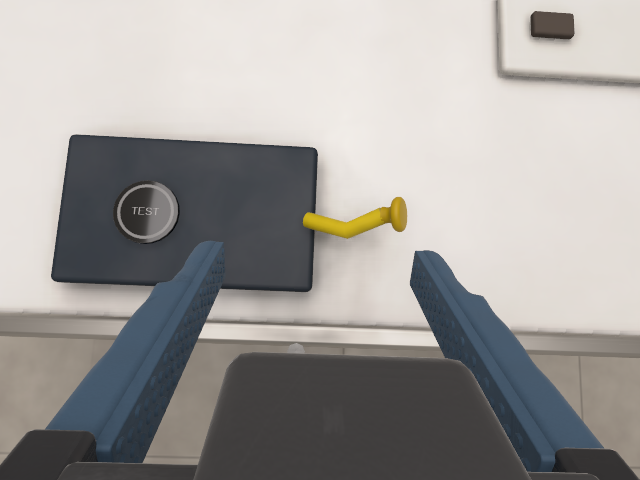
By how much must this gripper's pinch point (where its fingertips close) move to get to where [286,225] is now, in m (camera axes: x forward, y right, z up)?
(0.076, -0.021, 0.019)

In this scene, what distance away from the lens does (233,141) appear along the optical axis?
10.58 inches

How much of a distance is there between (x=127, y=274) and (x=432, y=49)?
0.262 m

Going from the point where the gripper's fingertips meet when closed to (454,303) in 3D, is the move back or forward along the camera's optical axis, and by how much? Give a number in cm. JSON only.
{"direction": "back", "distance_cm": 4.2}

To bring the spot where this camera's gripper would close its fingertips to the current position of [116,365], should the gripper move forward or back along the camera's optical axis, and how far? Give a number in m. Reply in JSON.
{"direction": "back", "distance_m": 0.078}

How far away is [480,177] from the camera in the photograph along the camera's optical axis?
273mm

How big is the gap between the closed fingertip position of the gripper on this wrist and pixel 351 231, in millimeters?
63

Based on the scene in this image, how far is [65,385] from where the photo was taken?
0.915 m

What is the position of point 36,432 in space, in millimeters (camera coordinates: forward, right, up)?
(70, -51, -35)

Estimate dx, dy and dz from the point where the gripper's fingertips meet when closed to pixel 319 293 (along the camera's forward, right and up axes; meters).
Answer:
(0.089, 0.000, -0.025)

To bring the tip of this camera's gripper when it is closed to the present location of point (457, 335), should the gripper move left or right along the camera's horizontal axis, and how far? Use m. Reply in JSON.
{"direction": "right", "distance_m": 0.042}

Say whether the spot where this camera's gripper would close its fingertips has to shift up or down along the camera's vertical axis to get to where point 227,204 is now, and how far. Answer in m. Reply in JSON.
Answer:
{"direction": "up", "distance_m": 0.033}

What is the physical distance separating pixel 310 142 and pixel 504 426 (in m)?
0.220

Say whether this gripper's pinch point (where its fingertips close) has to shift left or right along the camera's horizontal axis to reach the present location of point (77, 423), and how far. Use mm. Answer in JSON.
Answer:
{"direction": "left", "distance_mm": 47}

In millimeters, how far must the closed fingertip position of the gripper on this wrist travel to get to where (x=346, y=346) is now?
101

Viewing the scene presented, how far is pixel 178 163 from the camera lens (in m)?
0.246

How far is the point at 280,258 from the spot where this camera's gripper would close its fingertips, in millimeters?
77

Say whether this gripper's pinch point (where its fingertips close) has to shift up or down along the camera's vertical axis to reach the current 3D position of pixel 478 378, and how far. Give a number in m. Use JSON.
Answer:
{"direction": "down", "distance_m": 0.026}

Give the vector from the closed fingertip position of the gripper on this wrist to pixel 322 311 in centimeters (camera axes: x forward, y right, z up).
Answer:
(8.7, 0.2, -3.7)

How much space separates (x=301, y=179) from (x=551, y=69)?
19.9 centimetres
